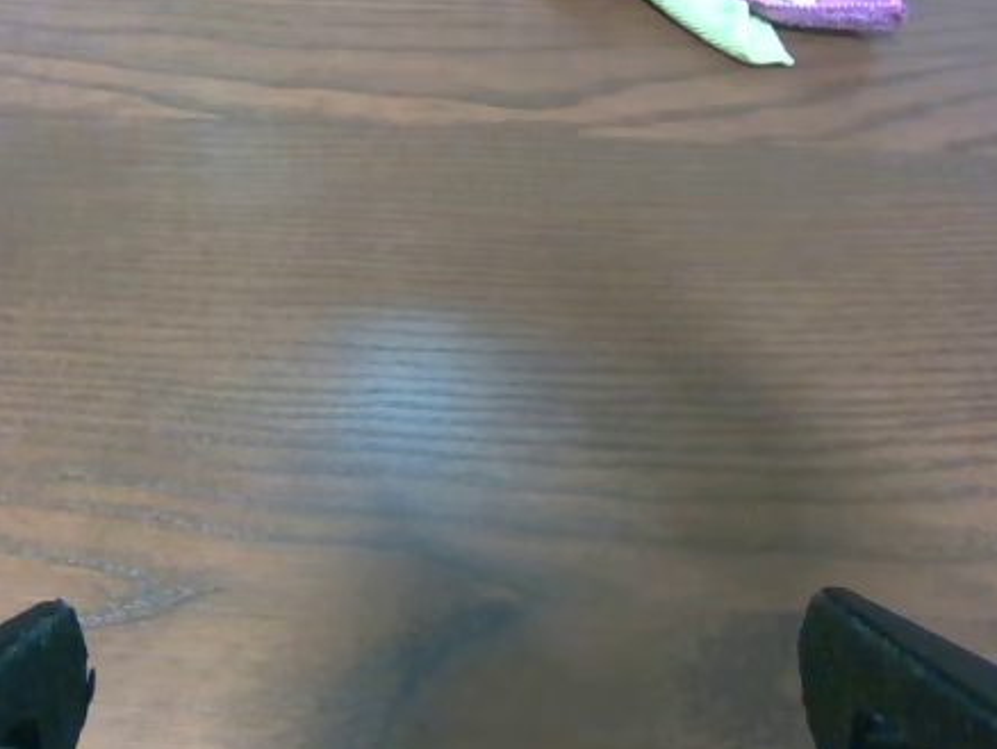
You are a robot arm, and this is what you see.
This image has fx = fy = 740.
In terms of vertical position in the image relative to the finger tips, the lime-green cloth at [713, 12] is further up.
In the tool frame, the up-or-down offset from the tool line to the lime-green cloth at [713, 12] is 3.4 in up.
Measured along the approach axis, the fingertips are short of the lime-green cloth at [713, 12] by 10.7 in.
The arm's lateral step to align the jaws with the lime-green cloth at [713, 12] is 4.7 in right.
